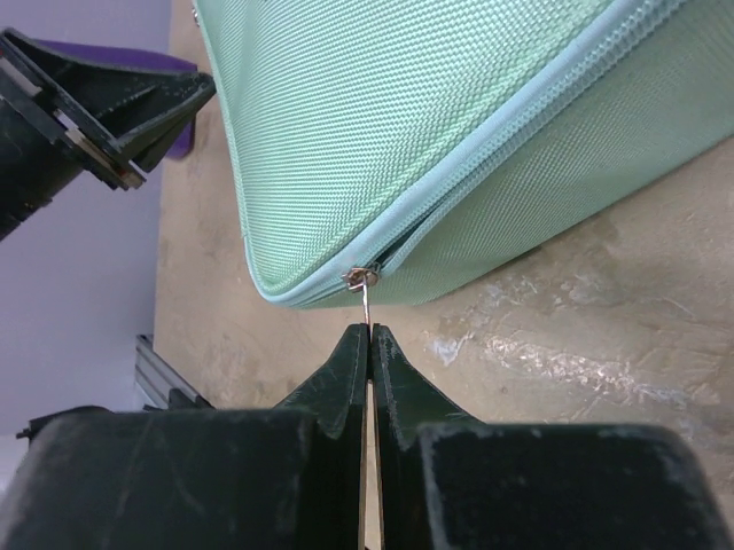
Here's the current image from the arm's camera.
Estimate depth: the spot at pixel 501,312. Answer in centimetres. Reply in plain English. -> From where the picture was taken, the spot at pixel 501,312 is about 20.9 cm away.
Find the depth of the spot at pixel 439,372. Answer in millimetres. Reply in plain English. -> Seen from the camera, the spot at pixel 439,372 lies at a depth of 238 mm.
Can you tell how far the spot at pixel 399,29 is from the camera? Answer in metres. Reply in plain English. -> Measured from the camera, the spot at pixel 399,29 is 0.125 m away.
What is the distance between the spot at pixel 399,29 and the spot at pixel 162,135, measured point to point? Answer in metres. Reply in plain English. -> As the crow flies, the spot at pixel 399,29 to the spot at pixel 162,135 is 0.237 m.
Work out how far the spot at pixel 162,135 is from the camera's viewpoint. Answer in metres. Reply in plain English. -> The distance between the lens and the spot at pixel 162,135 is 0.304 m.
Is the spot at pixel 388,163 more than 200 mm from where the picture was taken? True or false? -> false
